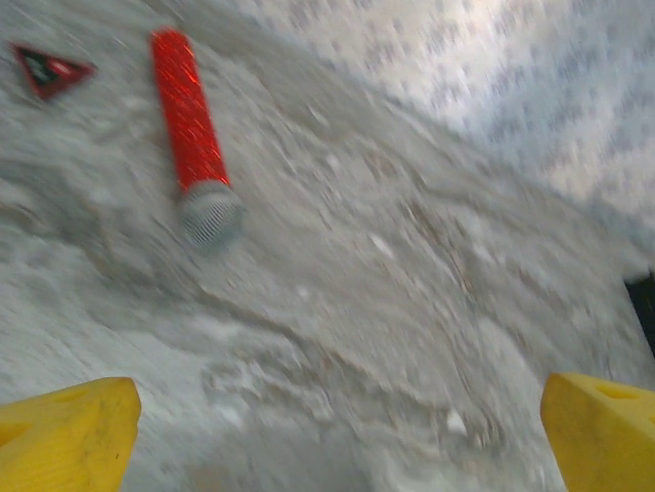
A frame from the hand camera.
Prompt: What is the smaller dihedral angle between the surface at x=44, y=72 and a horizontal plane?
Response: 4°

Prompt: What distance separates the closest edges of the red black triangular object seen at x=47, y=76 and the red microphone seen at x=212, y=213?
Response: 48 mm

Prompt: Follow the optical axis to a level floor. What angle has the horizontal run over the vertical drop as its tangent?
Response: 41°

